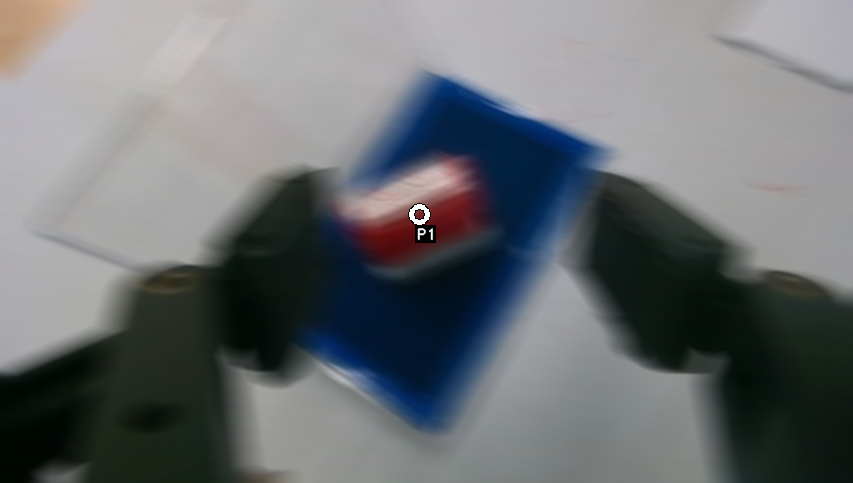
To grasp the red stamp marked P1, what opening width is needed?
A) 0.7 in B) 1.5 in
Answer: B)
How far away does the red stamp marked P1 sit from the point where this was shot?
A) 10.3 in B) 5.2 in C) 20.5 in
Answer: B)
